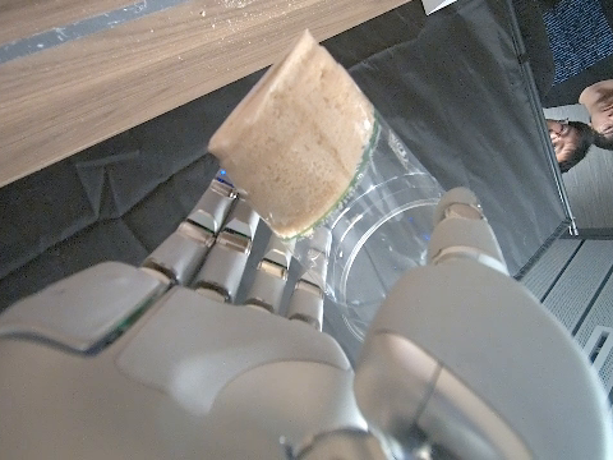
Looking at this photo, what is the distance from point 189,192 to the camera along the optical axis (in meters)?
0.511

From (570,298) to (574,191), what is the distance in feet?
2.195

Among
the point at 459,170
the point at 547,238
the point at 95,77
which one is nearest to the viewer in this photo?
the point at 95,77

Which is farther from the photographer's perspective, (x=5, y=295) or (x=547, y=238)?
(x=547, y=238)

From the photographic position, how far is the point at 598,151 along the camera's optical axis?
1746 millimetres

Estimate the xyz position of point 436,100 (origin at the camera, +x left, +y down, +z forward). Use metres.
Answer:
(-0.343, -0.319, 0.789)

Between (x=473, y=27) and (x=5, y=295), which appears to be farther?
(x=473, y=27)

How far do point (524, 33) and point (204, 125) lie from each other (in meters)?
1.050

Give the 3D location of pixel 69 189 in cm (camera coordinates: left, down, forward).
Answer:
(37.4, -5.8, 43.0)

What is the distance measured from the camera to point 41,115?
285 millimetres

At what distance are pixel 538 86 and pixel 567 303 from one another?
1285 mm

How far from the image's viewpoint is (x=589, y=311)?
61.83 inches

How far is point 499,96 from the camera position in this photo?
35.86 inches

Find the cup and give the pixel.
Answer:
(300, 134)

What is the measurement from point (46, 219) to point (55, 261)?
6.1cm

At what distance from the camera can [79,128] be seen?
35.5 cm

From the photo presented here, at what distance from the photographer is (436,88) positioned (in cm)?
78.9

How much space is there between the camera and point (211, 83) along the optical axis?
1.573 ft
